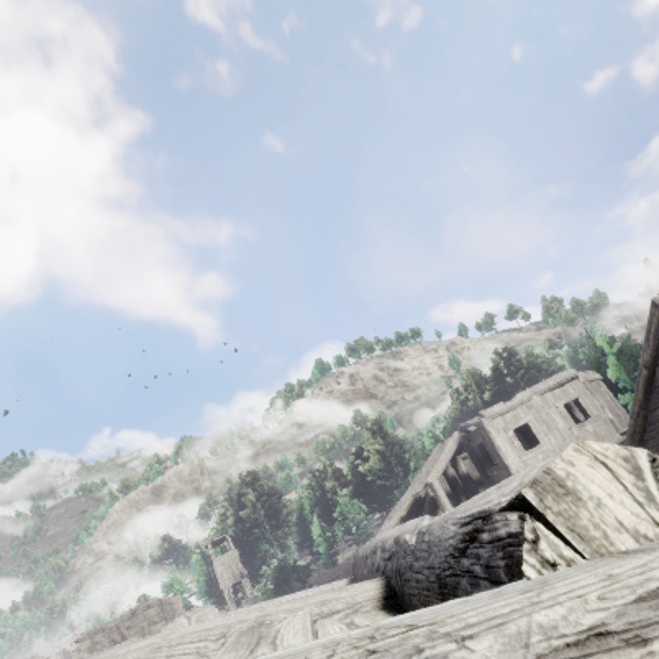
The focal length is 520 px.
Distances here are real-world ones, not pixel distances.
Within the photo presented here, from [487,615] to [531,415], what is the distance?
19.9 metres

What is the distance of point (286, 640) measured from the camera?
7.05 feet

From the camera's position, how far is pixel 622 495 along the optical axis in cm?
111

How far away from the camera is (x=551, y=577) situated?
1002 millimetres

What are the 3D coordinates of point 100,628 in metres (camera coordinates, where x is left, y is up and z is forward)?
(11.83, -15.84, 27.44)

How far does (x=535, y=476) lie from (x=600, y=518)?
162mm

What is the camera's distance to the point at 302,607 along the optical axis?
2.79 metres

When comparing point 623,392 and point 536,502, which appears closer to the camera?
point 536,502

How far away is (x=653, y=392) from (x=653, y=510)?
35.8ft

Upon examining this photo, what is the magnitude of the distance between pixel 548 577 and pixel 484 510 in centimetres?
31

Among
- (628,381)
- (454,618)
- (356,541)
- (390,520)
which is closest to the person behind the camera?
(454,618)

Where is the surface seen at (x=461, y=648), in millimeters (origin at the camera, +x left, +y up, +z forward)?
(-225, -543, 831)

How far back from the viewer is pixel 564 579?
0.98 m

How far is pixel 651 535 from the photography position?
107 centimetres

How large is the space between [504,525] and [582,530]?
0.17m

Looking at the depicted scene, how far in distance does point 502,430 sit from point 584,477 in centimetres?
1909

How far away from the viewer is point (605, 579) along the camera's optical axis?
3.07 ft

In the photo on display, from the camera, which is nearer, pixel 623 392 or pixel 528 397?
pixel 528 397

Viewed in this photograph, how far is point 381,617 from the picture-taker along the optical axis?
2.43m

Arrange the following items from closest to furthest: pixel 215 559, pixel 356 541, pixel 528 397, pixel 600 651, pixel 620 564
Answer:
pixel 600 651 < pixel 620 564 < pixel 528 397 < pixel 215 559 < pixel 356 541

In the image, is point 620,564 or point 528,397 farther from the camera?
point 528,397

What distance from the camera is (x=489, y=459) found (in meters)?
20.0

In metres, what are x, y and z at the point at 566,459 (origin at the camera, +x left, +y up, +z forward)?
(-0.54, -0.30, 1.14)
